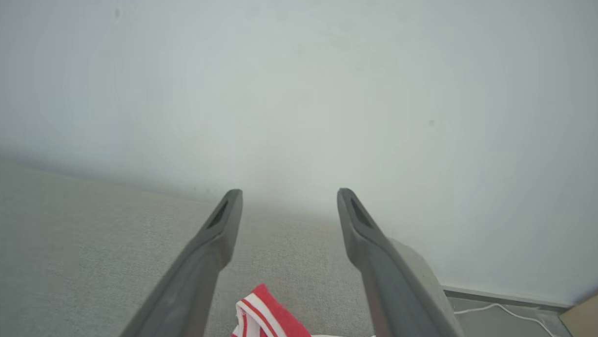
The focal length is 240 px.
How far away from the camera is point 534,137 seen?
1.541 ft

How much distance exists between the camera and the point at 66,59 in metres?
0.395

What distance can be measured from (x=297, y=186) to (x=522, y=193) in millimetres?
527

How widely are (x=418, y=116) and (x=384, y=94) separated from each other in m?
0.082

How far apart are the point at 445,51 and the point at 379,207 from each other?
34.3 centimetres

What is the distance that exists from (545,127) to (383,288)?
2.027ft

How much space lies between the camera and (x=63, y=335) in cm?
21.2

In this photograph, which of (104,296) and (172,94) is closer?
(104,296)

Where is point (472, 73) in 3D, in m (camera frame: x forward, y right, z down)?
(0.403, 0.297, -0.163)

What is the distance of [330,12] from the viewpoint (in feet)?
1.171

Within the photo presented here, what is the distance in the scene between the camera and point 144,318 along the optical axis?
5.4cm

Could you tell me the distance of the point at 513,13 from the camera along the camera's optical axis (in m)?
0.353

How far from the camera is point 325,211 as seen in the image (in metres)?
0.581

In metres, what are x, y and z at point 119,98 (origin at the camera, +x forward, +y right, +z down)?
(0.433, -0.333, -0.130)

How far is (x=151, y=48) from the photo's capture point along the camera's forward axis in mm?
386

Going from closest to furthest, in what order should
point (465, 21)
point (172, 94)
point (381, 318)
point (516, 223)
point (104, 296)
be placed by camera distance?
point (381, 318) < point (104, 296) < point (465, 21) < point (172, 94) < point (516, 223)

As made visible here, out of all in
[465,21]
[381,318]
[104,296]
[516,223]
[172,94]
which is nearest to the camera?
[381,318]

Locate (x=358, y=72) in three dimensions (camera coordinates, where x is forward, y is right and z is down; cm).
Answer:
(40.5, 10.1, -16.2)

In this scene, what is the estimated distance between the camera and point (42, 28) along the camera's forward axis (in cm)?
36.8

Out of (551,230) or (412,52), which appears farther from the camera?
(551,230)

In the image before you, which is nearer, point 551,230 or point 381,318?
point 381,318

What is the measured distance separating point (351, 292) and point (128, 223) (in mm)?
335

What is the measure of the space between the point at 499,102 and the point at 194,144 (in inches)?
23.17
